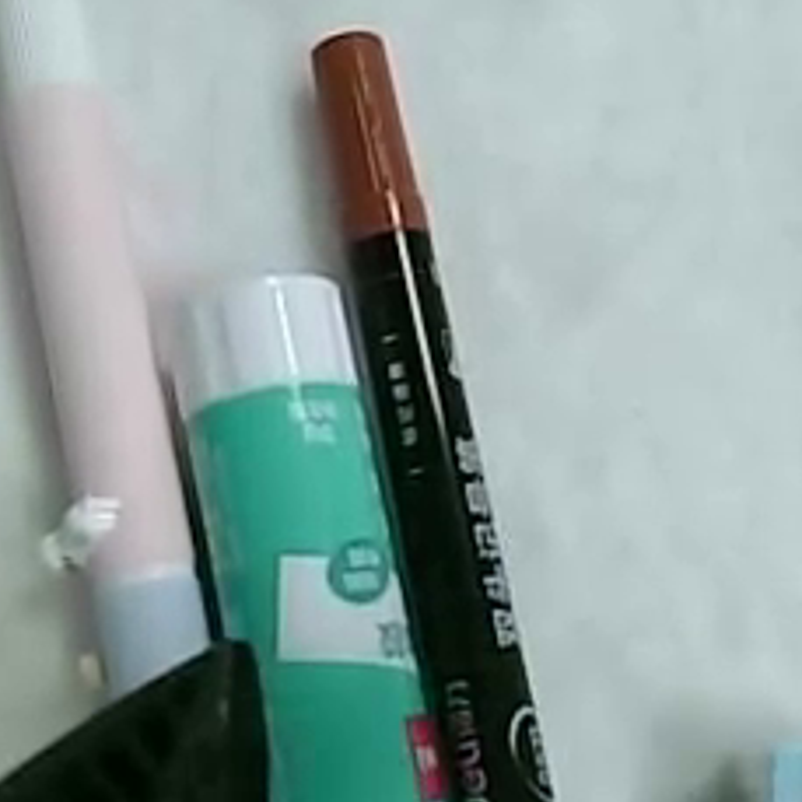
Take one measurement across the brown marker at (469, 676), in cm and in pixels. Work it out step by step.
Actual size: about 1.1 cm
Opposite edges: (425, 686), (524, 665)
Apparent size = sqrt((524 - 425)^2 + (686 - 665)^2) = 101 px
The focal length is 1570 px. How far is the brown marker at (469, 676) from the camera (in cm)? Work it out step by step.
Distance = focal length * actual size / apparent size = 1570 * 1.1 / 101 = 17.1 cm
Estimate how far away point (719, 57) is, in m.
0.198
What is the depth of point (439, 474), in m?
0.177
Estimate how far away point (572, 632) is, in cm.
18.3
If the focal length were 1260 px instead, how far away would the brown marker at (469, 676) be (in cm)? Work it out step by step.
Distance = focal length * actual size / apparent size = 1260 * 1.1 / 101 = 13.7 cm
